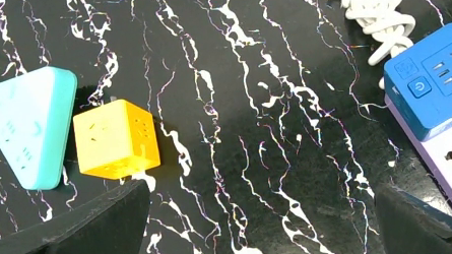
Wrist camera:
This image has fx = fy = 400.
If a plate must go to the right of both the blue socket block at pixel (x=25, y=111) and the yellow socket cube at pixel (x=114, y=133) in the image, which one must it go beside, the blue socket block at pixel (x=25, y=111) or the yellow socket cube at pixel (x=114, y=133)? the yellow socket cube
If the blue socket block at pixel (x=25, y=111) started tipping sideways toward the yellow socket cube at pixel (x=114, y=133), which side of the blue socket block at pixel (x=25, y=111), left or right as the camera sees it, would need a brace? right
